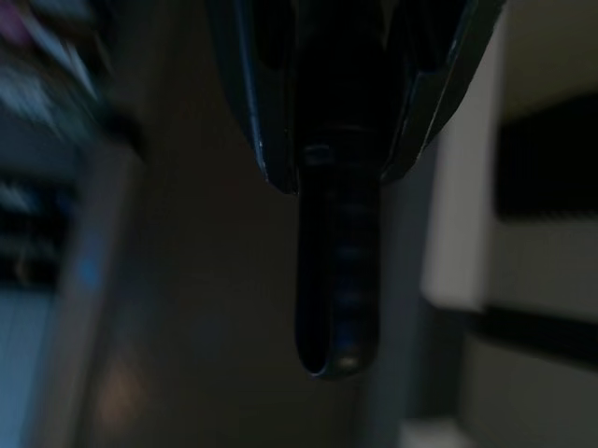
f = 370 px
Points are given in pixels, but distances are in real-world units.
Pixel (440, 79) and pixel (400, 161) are 2.2 centimeters apart.
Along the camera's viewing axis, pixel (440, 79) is 6.8 centimeters out.
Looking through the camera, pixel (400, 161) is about 8.7 centimeters away.
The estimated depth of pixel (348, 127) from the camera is 7.5 centimeters.
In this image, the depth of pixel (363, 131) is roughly 7.6 centimeters.
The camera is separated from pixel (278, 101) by 6.7 centimeters.
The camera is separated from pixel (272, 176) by 8.8 centimeters.
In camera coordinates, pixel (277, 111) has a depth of 7.0 centimeters.
